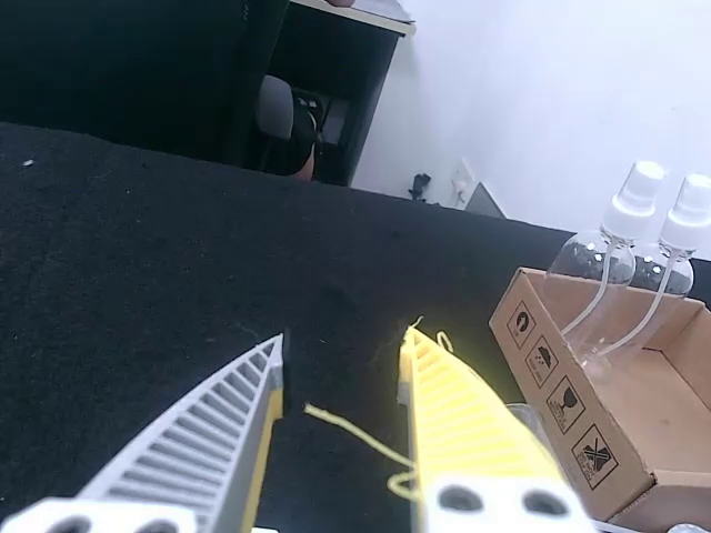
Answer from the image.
less depth (the point at (127, 200) vs the point at (64, 249)): The point at (64, 249).
estimated depth of the point at (638, 91): 104.6 cm.
true distance the point at (64, 249) to the point at (350, 264): 21.7 cm.
farther of the point at (370, 182) and the point at (228, 466): The point at (370, 182).
depth of the point at (623, 374): 39.7 cm.
range to the point at (350, 264): 43.2 cm.
the point at (623, 374) → the point at (370, 182) length: 160.0 cm.
real distance the point at (127, 200) to the point at (638, 91): 104.7 cm.
